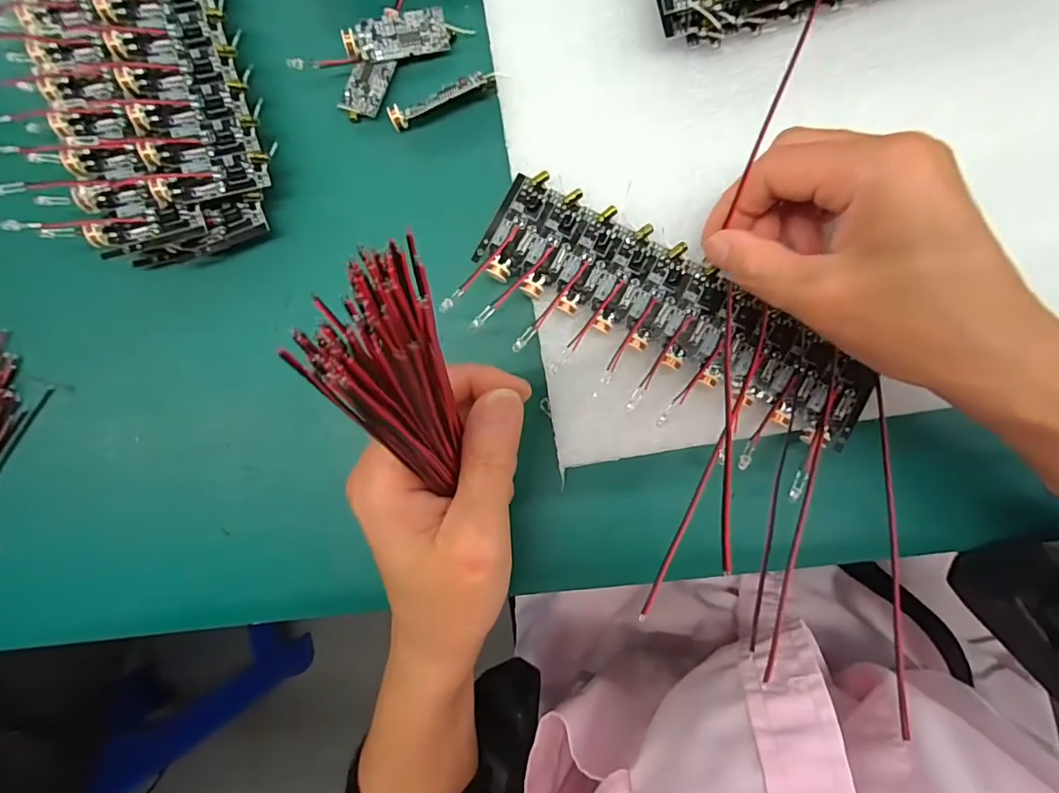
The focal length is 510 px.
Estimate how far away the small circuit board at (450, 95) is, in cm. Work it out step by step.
Edge pixels: (390, 121), (503, 75)
Physical span ≈ 5.1 cm
Span in the image = √((503 − 390)² + (121 − 75)²) = 122 px
Distance from the camera = focal length × physical span ÷ span in the image = 510 × 5.1 ÷ 122 = 21.3 cm
